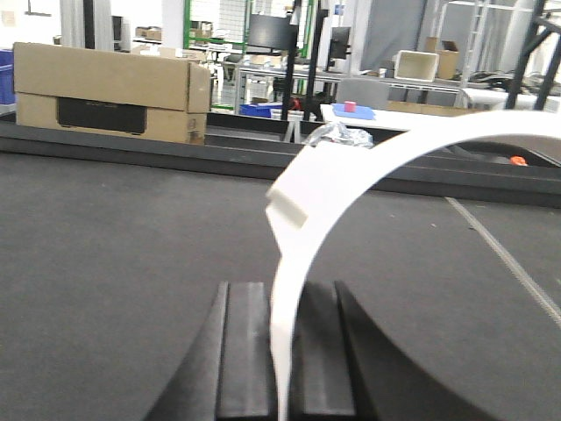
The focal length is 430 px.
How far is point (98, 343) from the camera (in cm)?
52.0
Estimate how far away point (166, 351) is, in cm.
52.0
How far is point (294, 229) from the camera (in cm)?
11.1
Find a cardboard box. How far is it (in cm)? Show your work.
Position in the image: (92, 91)
Edge pixels: (105, 133), (114, 53)
Apparent size = √((114 - 105)² + (133 - 53)²) = 81 px
Actual size ≈ 20.9 cm
Depth = focal length × actual size / apparent size = 430 × 20.9 / 81 = 111.0 cm
